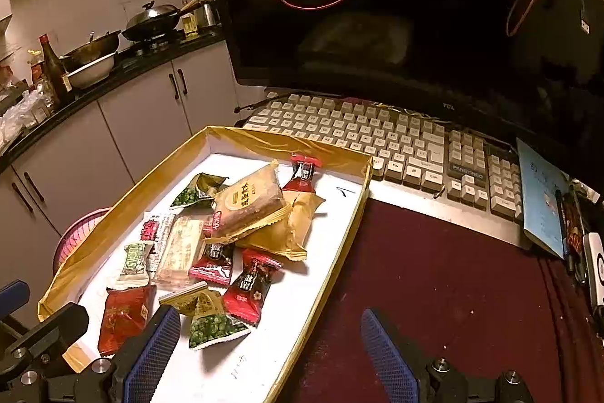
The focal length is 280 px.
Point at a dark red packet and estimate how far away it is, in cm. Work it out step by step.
Pixel: (245, 297)
Opposite edges: (235, 279), (267, 293)
Apparent size = sqrt((267 - 235)**2 + (293 - 279)**2) = 35 px
True size ~ 2.8 cm
Distance = focal length * true size / apparent size = 280 * 2.8 / 35 = 22.4 cm
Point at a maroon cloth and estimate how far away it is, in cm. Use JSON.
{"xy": [484, 303], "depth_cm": 19.7}
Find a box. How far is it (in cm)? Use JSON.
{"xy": [215, 395], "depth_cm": 17.7}
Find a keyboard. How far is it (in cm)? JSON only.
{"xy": [434, 168], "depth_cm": 28.8}
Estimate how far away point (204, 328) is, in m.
0.184
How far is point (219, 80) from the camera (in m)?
1.262
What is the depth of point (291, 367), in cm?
16.6
